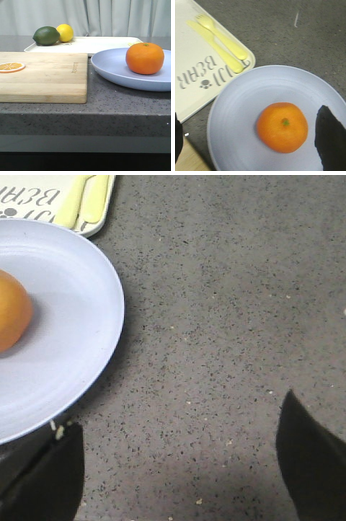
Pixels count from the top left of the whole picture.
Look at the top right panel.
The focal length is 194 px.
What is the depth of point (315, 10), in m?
0.451
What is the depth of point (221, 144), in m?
0.299
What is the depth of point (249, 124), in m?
0.317
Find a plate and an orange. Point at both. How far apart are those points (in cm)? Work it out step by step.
Plate: pixel (241, 158), depth: about 29.2 cm
Orange: pixel (282, 127), depth: about 25.5 cm
Offset in the image plane: about 7.7 cm
Depth offset = 29.2 - 25.5 = 3.7 cm
Distance = sqrt(offset in the image plane^2 + depth offset^2) = sqrt(7.7^2 + 3.7^2) = 8.5 cm
